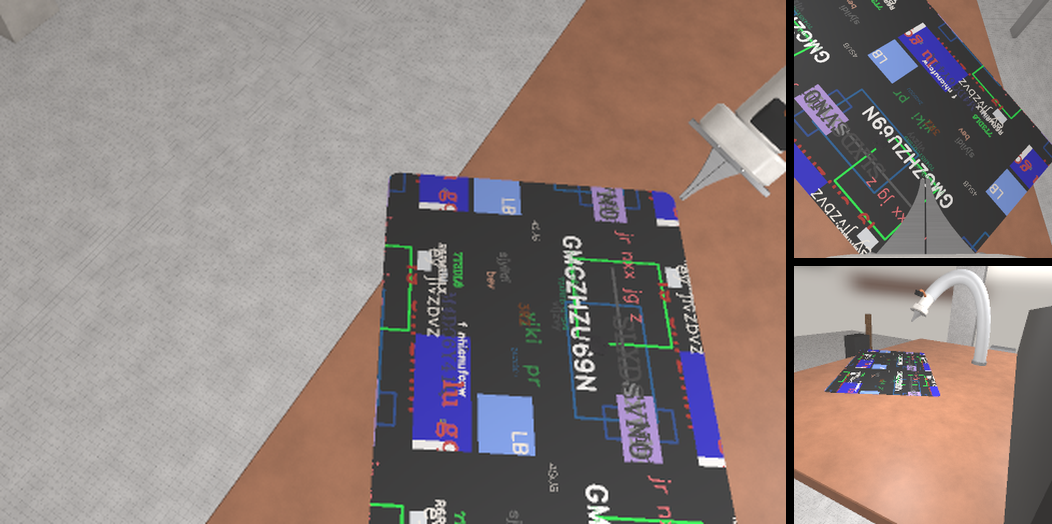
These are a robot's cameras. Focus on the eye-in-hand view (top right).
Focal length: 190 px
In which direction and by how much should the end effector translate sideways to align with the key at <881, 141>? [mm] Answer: 74 millimetres left
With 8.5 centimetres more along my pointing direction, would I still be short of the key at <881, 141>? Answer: Yes
